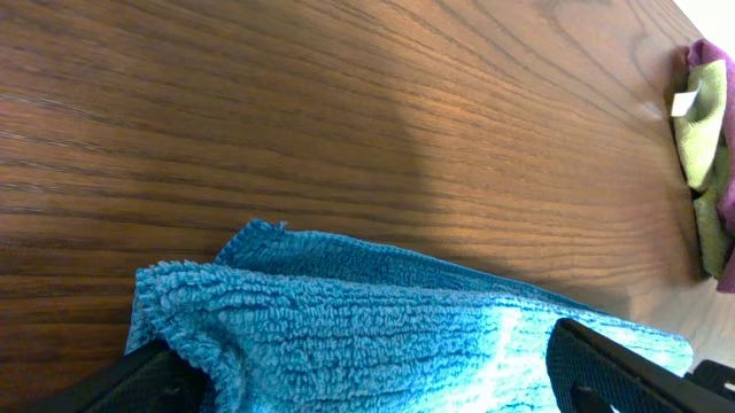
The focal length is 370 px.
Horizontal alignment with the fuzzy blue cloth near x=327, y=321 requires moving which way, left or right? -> left
